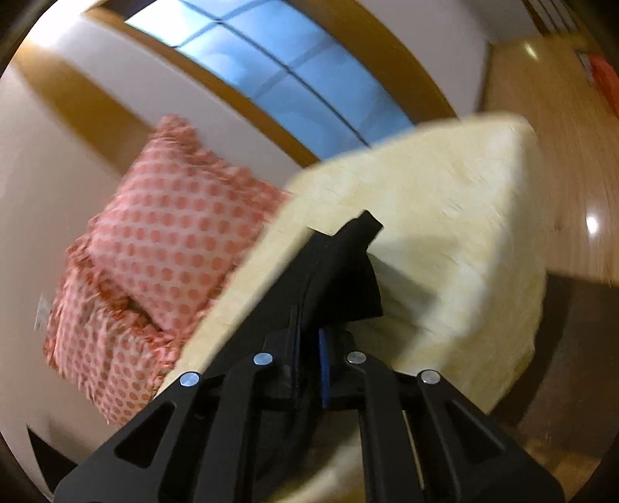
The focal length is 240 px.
1. Where in the image can you see the cream bedcover?
x=444, y=216
2. So how far away from us is the point at x=315, y=309 in this picture?
about 10.6cm
3. What's the camera's distance to the point at x=221, y=438?
about 4.1cm
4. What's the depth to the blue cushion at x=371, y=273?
not in the image
